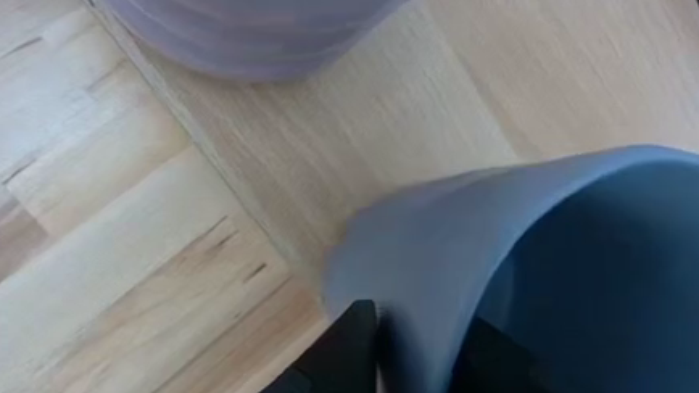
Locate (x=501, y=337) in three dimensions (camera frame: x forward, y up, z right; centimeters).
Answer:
(8.3, -2.3, 2.5)

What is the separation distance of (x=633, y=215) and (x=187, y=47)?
4.37 inches

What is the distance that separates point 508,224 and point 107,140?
258 mm

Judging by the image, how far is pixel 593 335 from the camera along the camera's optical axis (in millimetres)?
141

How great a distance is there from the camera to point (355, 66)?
0.17m

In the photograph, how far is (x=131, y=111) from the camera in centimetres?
28.6

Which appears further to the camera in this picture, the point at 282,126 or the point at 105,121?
the point at 105,121

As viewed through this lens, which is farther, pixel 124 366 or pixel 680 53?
pixel 124 366

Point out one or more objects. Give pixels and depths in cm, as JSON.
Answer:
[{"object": "shelf", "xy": [538, 81], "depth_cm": 19.4}]

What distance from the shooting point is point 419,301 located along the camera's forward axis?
9.0cm

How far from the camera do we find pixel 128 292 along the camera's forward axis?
0.944ft

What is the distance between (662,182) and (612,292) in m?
0.04

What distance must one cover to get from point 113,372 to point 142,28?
8.97 inches

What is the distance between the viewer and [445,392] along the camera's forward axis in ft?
0.26

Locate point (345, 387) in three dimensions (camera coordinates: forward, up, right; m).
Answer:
(0.066, -0.025, -0.001)

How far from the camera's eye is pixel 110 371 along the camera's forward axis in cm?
28.5

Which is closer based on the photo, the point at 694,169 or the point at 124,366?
the point at 694,169

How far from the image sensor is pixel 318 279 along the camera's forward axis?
16.9 centimetres
